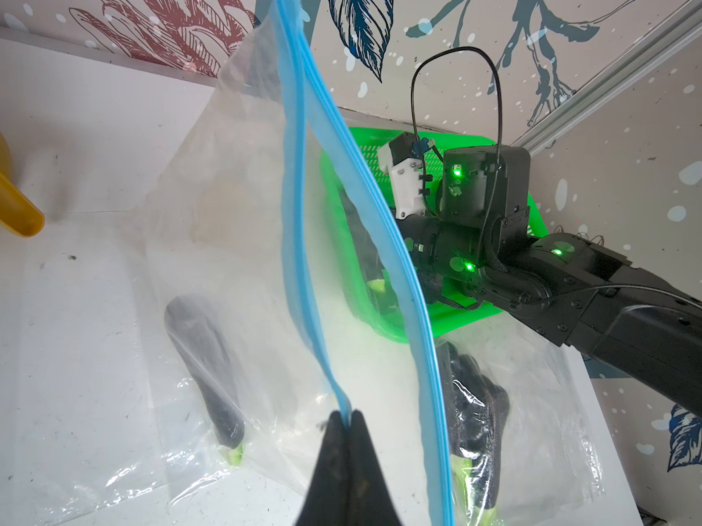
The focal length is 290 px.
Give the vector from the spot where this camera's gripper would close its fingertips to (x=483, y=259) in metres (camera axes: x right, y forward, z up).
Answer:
(0.117, 0.164, 0.052)

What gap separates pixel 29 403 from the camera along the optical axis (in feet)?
0.823

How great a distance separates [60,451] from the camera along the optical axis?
0.250 metres

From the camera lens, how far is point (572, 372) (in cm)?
54.9

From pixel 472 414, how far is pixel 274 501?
0.242 m

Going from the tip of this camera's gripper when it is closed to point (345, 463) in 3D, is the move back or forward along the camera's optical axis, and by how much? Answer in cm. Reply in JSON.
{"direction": "back", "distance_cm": 2.2}

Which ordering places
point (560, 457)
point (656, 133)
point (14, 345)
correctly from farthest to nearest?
point (656, 133) → point (560, 457) → point (14, 345)

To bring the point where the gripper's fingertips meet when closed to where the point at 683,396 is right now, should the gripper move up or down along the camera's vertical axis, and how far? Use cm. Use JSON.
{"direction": "down", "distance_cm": 2.8}

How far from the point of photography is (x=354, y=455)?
76 millimetres

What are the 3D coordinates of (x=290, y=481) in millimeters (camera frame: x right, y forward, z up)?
(-63, 311, -214)

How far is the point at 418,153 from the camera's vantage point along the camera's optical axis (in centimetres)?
32.4

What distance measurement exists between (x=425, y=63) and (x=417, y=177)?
31.4 cm

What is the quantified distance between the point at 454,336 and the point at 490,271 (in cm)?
23.3

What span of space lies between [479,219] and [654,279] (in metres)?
0.123

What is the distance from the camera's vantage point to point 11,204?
23.8 cm

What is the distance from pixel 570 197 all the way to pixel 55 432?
88.7 centimetres

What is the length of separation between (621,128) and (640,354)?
584mm

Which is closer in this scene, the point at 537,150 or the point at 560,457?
the point at 560,457

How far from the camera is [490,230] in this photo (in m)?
0.250

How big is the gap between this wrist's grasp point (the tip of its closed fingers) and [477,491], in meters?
0.351

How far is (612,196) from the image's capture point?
0.587 meters

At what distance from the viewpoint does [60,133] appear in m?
0.327

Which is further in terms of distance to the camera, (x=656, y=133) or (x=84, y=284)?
(x=656, y=133)

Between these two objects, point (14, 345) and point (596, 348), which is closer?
point (596, 348)

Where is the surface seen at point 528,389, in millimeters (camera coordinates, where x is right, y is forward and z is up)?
(283, 485, -190)

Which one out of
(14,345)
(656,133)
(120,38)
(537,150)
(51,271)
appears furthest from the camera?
(537,150)

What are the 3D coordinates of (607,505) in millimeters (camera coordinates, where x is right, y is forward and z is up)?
(402, 481, -357)
